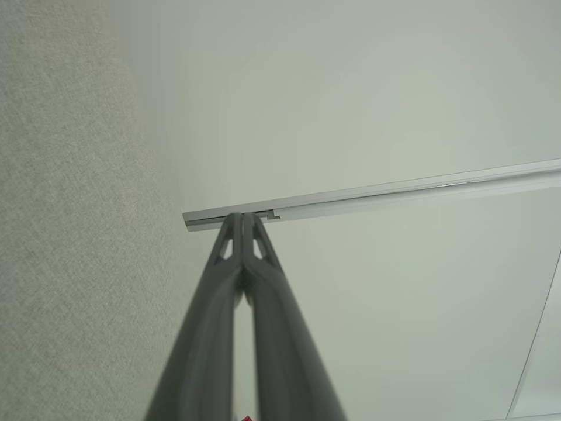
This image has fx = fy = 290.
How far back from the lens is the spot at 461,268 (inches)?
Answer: 35.1 inches
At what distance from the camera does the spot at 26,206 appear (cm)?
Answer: 15.8 centimetres
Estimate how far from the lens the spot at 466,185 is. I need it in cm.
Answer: 77.0 centimetres
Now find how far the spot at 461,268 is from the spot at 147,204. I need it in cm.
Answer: 90.9 centimetres
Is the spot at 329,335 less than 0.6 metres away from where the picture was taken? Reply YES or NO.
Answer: NO
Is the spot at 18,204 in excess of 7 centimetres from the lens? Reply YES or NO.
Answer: YES
